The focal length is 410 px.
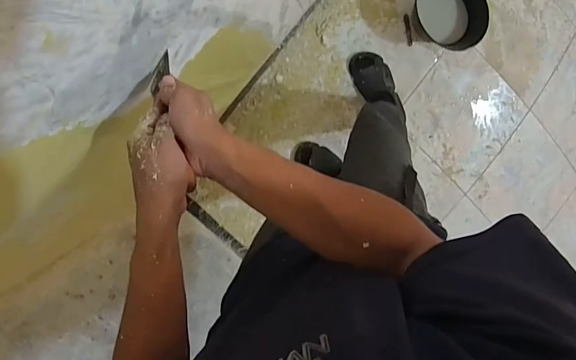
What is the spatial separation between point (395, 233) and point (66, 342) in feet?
2.103

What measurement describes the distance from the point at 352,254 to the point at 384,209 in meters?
0.052

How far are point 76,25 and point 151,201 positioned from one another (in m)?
0.181

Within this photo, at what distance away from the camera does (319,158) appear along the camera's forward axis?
4.395ft

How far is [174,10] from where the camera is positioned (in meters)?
0.399

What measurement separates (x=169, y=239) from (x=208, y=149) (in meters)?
0.098

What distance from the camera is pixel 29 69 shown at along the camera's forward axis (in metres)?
0.247

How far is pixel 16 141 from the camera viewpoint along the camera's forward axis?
308 millimetres

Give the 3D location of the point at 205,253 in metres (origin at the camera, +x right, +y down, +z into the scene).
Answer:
(-0.248, 0.229, 1.216)

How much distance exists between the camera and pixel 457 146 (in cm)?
131.5

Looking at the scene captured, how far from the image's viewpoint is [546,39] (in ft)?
3.935

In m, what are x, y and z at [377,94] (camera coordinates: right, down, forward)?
(0.292, -0.261, 1.248)

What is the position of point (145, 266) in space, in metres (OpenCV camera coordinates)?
(-0.137, 0.088, 0.377)

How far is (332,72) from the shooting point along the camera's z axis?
129.1cm

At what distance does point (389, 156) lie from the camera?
688mm

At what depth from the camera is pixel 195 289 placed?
105.7cm
